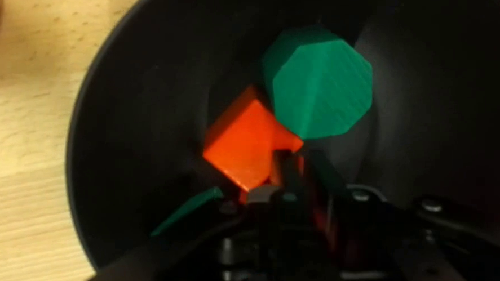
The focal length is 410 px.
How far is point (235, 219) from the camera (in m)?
0.115
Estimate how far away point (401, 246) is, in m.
0.095
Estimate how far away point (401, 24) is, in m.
0.154
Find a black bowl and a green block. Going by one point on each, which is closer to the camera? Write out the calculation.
Black bowl: at (456, 138), depth ≈ 16.9 cm
Green block: at (315, 71), depth ≈ 14.6 cm
Compare the depths: 14.6 < 16.9
Answer: green block
